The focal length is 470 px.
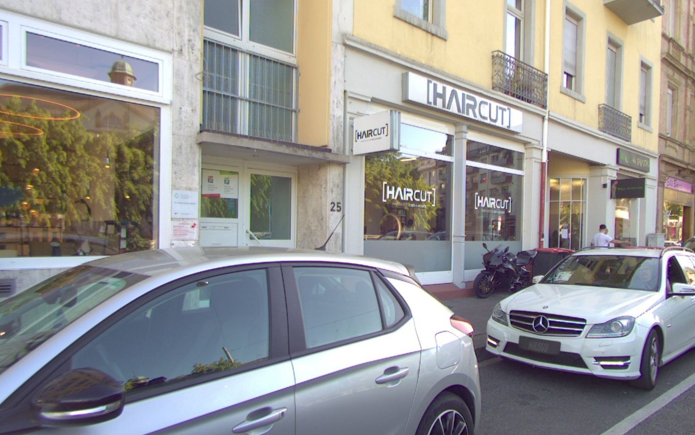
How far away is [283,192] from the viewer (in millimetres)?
8695

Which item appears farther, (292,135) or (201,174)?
(292,135)

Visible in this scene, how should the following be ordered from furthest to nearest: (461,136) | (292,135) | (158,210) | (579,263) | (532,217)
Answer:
(532,217) > (461,136) > (292,135) > (579,263) > (158,210)

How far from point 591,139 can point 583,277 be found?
28.5 feet

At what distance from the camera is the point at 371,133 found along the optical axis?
7738mm

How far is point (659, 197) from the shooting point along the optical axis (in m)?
18.0

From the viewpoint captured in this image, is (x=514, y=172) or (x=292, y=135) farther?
(x=514, y=172)

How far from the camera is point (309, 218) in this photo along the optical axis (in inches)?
319

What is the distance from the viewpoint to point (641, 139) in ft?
55.0

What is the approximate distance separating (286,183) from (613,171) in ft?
38.4

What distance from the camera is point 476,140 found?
10765 millimetres

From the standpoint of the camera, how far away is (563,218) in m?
17.5

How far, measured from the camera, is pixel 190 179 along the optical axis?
6.27 meters

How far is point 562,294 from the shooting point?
17.4ft

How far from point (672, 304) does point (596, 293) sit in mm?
857

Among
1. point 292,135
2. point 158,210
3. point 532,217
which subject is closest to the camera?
point 158,210

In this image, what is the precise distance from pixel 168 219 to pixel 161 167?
24.9 inches

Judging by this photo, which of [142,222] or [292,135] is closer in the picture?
[142,222]

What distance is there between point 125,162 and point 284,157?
268 cm

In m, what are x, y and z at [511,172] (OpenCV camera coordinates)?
(4.12, -1.09, 11.86)

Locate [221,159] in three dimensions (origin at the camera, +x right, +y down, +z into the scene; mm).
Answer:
(-1973, -873, 7470)

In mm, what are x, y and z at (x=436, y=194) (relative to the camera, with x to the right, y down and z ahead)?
(1839, -460, 9809)

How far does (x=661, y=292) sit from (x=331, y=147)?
4787 mm
